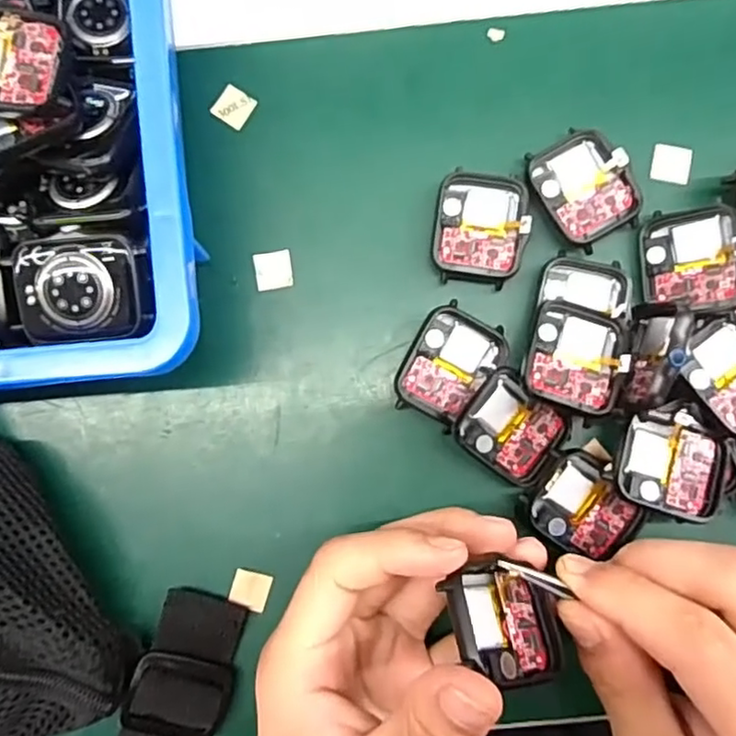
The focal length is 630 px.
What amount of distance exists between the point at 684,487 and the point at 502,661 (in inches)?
4.24

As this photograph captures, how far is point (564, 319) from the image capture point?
0.252 metres

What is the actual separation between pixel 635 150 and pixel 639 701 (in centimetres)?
21.4

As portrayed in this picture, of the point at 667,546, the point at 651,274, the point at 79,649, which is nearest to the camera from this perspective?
the point at 667,546

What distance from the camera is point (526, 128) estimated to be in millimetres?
273

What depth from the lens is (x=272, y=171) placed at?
275 millimetres

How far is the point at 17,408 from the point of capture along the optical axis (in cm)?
26.4

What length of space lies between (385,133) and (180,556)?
0.200 meters

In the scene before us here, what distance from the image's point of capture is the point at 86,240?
0.210 m

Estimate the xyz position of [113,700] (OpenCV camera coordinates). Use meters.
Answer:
(-0.095, 0.125, 0.236)

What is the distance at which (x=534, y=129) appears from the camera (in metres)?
0.273

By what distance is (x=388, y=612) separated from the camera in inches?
9.37

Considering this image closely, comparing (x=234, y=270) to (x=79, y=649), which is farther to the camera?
(x=234, y=270)

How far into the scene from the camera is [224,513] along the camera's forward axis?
10.38 inches

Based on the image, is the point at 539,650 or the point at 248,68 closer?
the point at 539,650

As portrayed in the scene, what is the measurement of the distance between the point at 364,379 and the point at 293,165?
0.099 m

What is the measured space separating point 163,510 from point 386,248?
0.146 metres

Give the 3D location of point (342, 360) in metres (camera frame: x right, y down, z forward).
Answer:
(-0.011, -0.003, 0.268)

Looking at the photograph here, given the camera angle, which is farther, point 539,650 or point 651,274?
point 651,274

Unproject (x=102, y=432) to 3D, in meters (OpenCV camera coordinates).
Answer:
(-0.113, 0.028, 0.269)

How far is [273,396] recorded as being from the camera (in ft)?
0.881

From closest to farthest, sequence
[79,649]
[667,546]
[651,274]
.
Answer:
[667,546], [79,649], [651,274]

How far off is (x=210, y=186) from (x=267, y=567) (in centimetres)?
16.4
